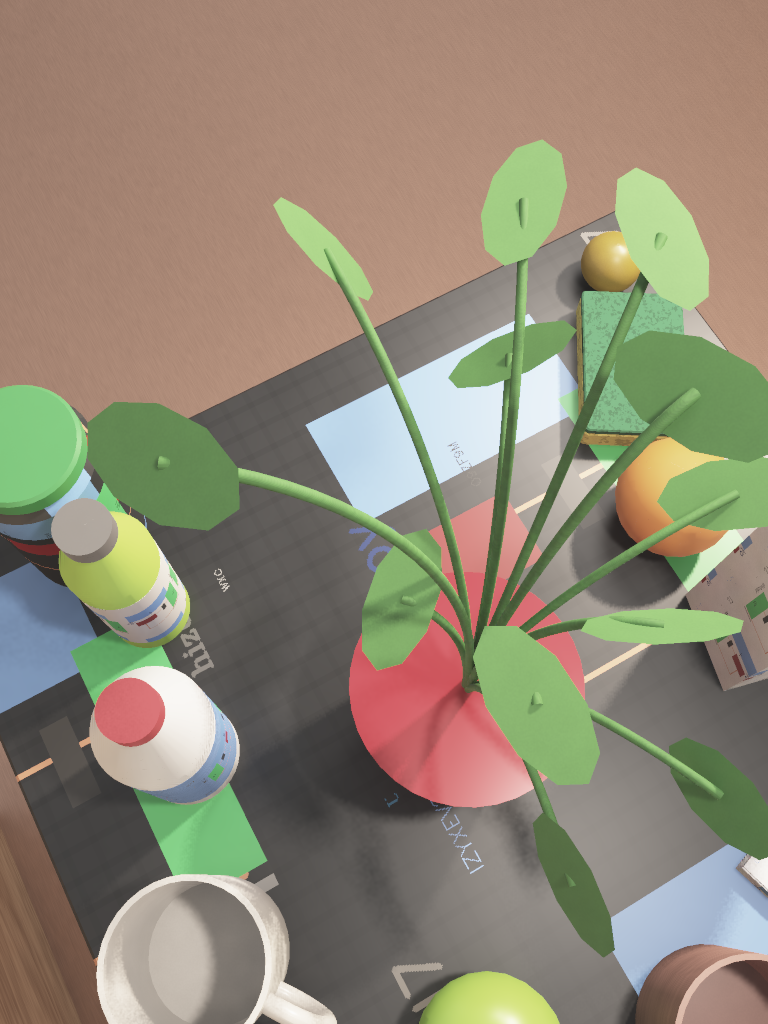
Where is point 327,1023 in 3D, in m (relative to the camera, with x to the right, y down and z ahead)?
(-0.028, 0.253, 0.505)

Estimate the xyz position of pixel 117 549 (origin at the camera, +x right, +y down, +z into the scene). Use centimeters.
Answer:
(-13.6, 1.9, 52.2)

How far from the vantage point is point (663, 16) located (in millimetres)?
1902

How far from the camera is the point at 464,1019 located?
20.32 inches

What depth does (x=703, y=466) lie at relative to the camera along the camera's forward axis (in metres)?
0.415

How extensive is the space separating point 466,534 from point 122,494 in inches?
16.37

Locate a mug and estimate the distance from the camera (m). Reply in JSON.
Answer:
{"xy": [200, 957], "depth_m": 0.583}

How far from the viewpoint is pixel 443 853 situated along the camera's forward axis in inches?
23.89

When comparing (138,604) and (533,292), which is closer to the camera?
(138,604)

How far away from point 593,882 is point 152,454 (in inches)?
8.79

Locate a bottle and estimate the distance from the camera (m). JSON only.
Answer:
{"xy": [119, 573], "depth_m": 0.530}

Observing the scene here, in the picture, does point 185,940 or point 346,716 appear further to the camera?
point 346,716

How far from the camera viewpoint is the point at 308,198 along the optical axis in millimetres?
1758

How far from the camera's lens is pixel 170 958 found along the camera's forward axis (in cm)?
58.3

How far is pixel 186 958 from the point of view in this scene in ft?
1.912

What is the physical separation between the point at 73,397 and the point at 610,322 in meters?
1.131

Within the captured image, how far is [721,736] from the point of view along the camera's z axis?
0.631 metres

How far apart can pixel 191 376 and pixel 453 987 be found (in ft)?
4.090

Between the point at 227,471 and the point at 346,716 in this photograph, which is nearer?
the point at 227,471
